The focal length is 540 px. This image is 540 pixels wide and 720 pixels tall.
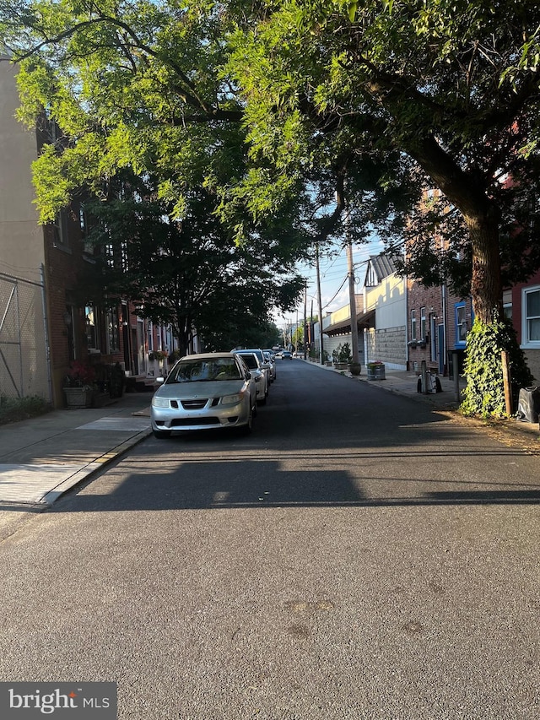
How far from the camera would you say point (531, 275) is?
14406 mm

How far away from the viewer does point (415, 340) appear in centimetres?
2862

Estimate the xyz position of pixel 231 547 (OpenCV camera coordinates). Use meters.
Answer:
(-0.32, 1.54, 4.47)

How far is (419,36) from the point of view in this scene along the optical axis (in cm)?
679

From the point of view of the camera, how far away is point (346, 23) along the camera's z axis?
23.3 ft

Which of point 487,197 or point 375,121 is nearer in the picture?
point 375,121

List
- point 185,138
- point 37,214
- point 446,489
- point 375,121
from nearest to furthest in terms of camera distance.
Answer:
1. point 446,489
2. point 375,121
3. point 185,138
4. point 37,214

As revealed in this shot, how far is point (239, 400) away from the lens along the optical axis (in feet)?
31.0

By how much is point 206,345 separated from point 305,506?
3142 cm

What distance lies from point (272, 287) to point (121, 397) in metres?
6.25

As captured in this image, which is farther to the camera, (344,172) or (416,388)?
(416,388)

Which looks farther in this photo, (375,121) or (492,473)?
(375,121)

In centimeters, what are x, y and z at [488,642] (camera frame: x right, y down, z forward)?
(120, 155, 299)

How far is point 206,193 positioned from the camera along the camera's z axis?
14.6 metres

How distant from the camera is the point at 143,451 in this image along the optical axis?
29.4 feet

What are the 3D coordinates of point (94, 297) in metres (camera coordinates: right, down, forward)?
(-5.28, -1.88, 16.42)

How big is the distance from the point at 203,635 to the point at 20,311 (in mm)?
12628

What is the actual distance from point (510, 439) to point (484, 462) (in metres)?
1.96

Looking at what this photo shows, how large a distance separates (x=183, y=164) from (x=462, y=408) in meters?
7.80

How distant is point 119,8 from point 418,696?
39.4ft

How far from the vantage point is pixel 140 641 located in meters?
3.08

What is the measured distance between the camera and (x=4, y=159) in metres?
14.2

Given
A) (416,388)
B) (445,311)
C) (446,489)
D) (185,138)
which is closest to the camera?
(446,489)
